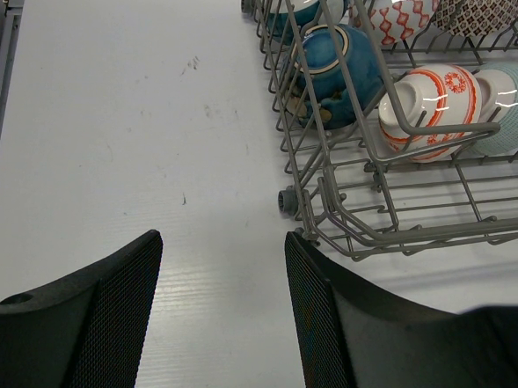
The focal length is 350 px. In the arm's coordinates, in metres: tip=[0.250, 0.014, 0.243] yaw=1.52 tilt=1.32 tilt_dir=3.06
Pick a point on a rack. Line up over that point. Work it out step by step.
Rack: at (361, 199)
Spot straight below the gripper: (208, 309)
Error right in the image ≈ 0.183 m
Error up in the image ≈ 0.132 m
Image right, in the arm's axes = (cos(yaw), sin(yaw)) = (cos(1.52), sin(1.52)) = (0.051, 0.999)
Image up, in the arm's axes = (-sin(yaw), cos(yaw)) = (-0.999, 0.051)
Move = error right * image right + error up * image up = 0.183 * (0.051, 0.999) + 0.132 * (-0.999, 0.051) = (-0.123, 0.190) m
Goal = tip + move = (0.250, 0.014) + (-0.123, 0.190) = (0.127, 0.204) m
Distance to move = sqrt((-0.123)^2 + 0.190^2) = 0.226 m
Lined up already (within 0.02 m)? 0.226 >= 0.02, so no
